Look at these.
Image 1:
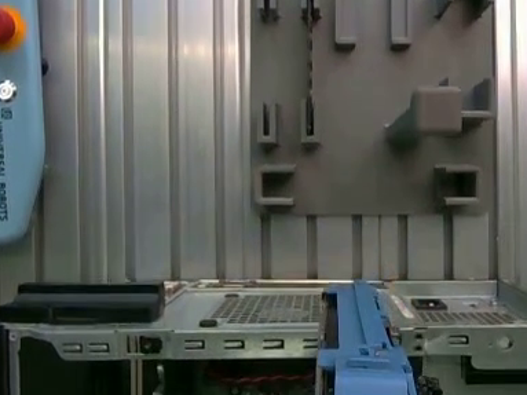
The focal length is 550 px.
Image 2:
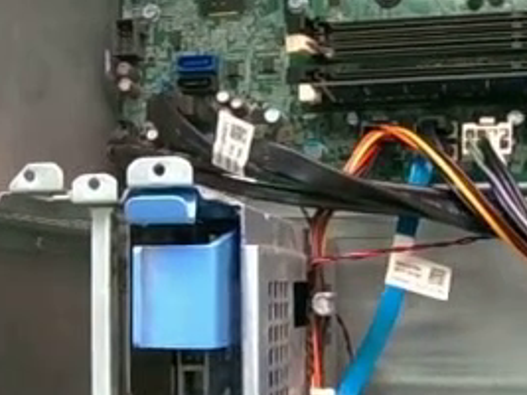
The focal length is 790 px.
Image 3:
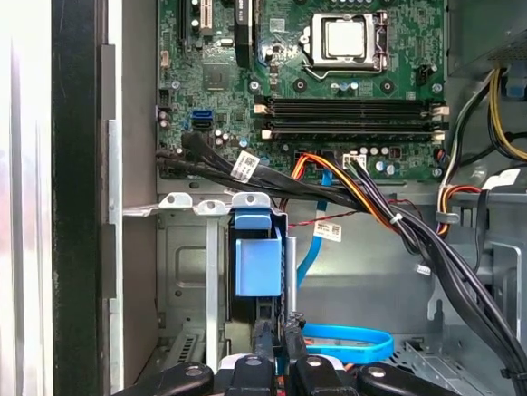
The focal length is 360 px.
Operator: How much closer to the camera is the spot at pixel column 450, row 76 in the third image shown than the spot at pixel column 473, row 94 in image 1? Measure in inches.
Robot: 4.8 inches
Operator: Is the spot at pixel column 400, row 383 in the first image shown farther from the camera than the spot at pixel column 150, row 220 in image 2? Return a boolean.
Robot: false
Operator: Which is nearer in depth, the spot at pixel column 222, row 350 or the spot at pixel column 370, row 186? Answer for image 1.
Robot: the spot at pixel column 222, row 350
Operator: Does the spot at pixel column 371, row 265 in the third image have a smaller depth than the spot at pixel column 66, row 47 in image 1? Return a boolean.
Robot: true
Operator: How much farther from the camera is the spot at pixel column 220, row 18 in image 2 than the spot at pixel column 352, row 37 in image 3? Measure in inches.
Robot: 2.1 inches
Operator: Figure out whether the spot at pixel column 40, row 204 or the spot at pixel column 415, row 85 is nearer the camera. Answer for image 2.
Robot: the spot at pixel column 40, row 204
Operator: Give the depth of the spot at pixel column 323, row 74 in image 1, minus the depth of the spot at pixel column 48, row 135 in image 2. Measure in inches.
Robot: 6.2 inches
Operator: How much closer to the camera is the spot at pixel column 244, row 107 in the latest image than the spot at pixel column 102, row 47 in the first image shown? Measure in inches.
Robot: 7.4 inches
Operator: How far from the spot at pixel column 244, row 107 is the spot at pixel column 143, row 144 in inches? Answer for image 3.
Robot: about 3.5 inches
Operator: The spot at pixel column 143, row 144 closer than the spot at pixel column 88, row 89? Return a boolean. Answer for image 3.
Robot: false
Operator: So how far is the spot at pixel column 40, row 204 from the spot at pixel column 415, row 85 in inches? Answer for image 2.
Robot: about 5.9 inches
